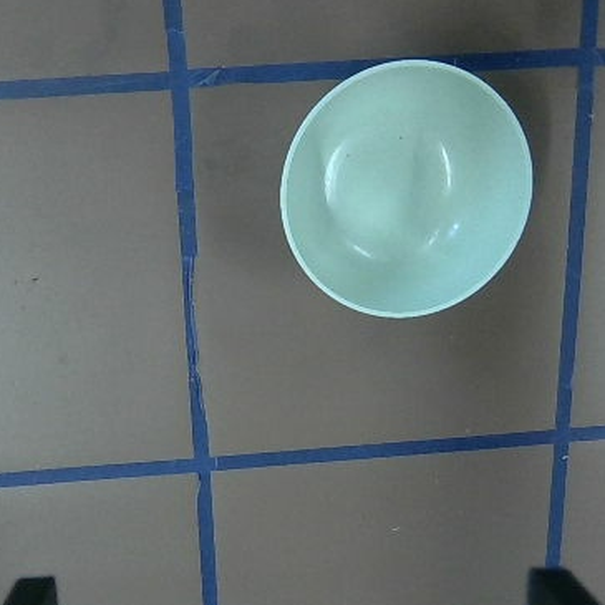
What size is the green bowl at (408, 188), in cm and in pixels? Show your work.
Real size ~ 13.4 cm
Edges: (406, 62), (406, 317)
Apparent size = 317 - 62 = 255 px
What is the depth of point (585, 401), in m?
0.506
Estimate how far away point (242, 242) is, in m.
0.464
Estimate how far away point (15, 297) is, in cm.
46.4
